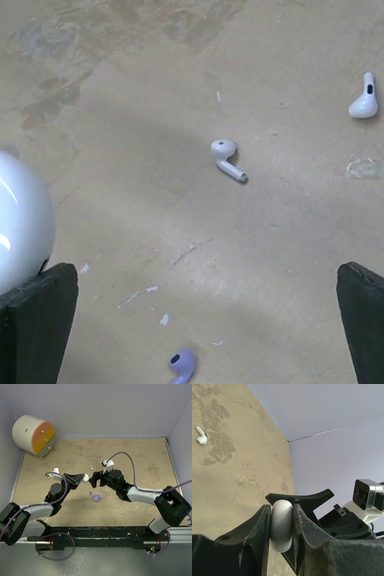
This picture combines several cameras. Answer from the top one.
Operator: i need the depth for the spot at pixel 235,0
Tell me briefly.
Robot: Estimated at 35 centimetres.
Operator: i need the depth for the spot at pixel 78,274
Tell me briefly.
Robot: Estimated at 30 centimetres.
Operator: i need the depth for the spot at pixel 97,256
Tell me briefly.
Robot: Estimated at 30 centimetres.
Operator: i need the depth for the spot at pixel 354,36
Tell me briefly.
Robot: Estimated at 30 centimetres.
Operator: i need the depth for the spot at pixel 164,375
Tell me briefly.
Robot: Estimated at 26 centimetres.
